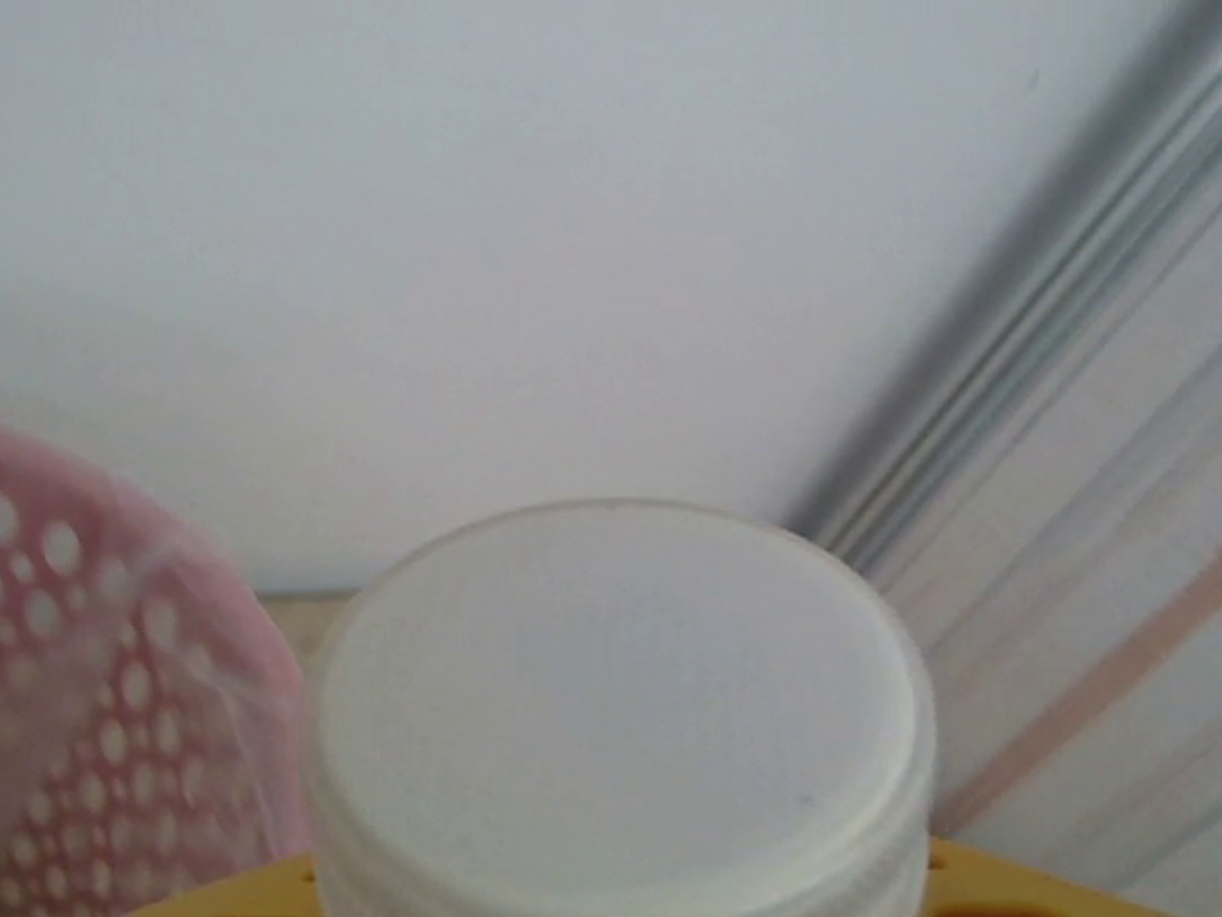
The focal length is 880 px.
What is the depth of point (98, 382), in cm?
46.3
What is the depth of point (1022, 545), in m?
0.77
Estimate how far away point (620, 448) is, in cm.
71.9
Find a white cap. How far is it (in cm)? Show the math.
Location: (620, 723)
Edge pixels: (312, 792), (931, 792)
Size in pixels = 931 - 312 = 619 px
Physical size ≈ 3.9 cm
Depth = focal length × physical size / size in pixels = 880 × 3.9 / 619 = 5.5 cm
